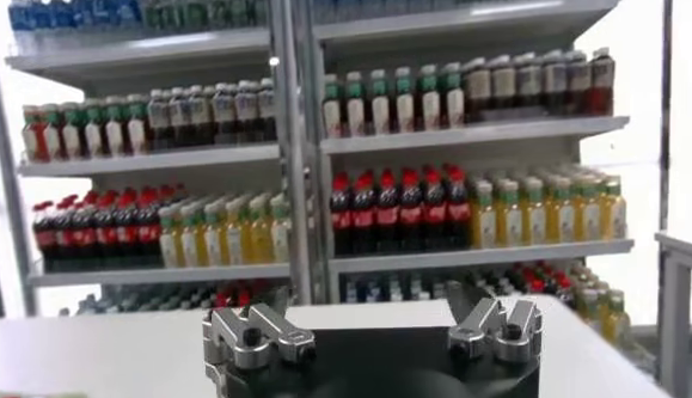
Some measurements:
The real-world distance between the spot at pixel (635, 306) and the spot at pixel (209, 34) is approximately 1.83 metres.
Looking through the camera, the spot at pixel (51, 383) is about 0.49 metres away.
In camera coordinates, the spot at pixel (478, 142) has a depth of 1.42 metres.
From the viewpoint of this photo, the spot at pixel (635, 306) is 1.50 metres away.
From the look of it, the spot at pixel (249, 117) is 1.23 metres from the camera.
The spot at pixel (209, 34) lies at roughly 1.19 metres from the camera.
The spot at pixel (404, 285) lies at roughly 1.30 metres from the camera.
From the viewpoint of this photo, the spot at pixel (451, 239) is 1.16 metres away.
